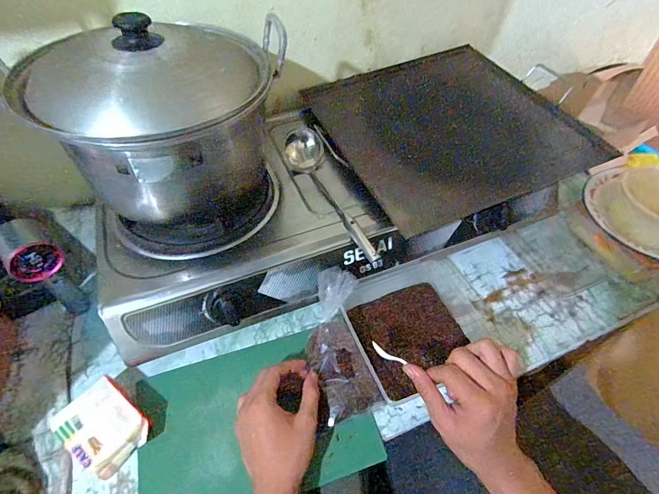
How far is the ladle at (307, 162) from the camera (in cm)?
54.5
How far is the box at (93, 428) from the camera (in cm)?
43.7
